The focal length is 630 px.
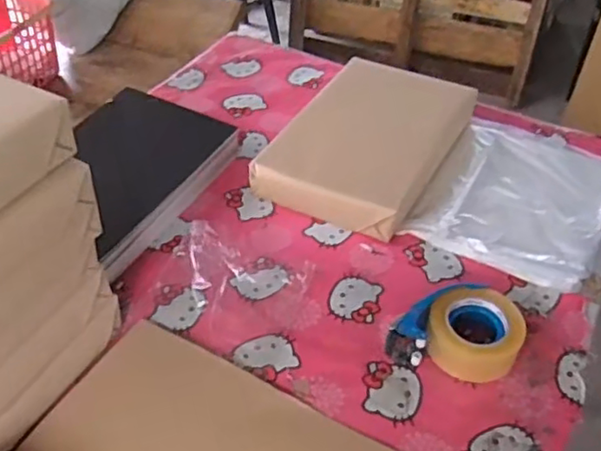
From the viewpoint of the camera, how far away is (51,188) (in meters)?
0.634

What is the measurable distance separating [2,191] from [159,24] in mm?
1559

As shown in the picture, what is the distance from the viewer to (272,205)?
1.043 meters

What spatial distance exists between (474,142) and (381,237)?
306mm

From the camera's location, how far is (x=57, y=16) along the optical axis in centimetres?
196.5

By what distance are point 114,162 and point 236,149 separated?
21.1 cm

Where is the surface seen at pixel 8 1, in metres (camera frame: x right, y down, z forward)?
(-0.877, -0.673, 1.899)

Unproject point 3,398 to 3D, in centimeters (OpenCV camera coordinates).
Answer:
(-33.6, 19.6, 71.5)

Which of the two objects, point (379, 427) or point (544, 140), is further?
point (544, 140)

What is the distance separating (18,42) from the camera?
1789 mm

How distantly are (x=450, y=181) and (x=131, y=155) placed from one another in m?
0.549

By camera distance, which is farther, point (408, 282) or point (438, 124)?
point (438, 124)

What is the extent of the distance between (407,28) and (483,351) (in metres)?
1.821

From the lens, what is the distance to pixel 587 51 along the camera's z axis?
2212 millimetres

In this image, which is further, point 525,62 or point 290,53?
point 525,62

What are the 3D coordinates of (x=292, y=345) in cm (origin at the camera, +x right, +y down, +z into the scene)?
(-1.1, 16.2, 85.4)

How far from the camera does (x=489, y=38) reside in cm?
228.7

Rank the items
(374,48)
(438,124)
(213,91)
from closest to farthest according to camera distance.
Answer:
(438,124) → (213,91) → (374,48)

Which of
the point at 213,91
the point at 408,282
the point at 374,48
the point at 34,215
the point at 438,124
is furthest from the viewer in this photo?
the point at 374,48

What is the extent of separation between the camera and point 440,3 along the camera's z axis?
7.781 feet

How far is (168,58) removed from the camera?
199.7 centimetres

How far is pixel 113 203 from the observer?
3.528 ft

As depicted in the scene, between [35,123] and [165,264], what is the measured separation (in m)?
0.392
